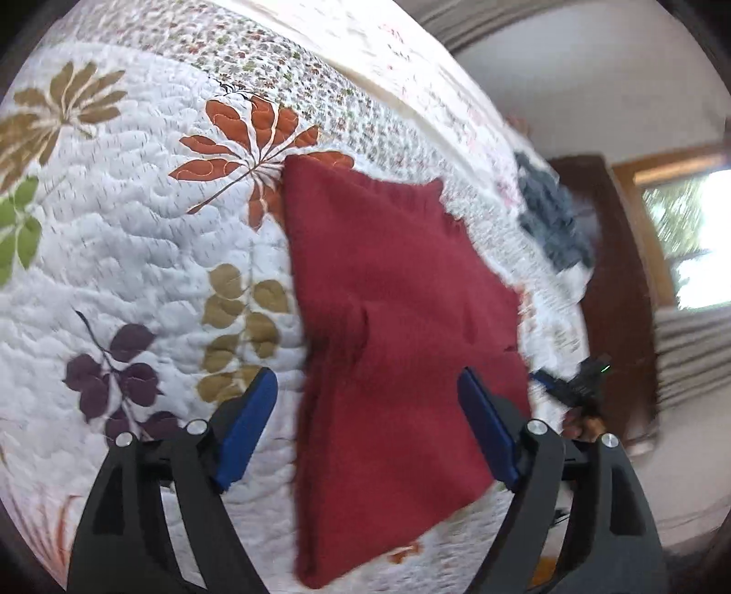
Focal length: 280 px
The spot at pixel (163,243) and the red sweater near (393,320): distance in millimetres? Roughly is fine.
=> 180mm
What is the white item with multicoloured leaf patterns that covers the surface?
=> It is a quilted bed covering.
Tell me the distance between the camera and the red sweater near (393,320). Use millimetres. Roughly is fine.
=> 232mm
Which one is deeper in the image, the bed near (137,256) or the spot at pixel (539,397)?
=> The spot at pixel (539,397)
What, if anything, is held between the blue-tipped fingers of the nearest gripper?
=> Nothing appears to be gripped.
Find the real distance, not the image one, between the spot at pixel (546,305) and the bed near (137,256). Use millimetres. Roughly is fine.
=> 934mm
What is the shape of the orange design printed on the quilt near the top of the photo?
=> It is shaped like a spray of pointed leaves fanning out from a stem.
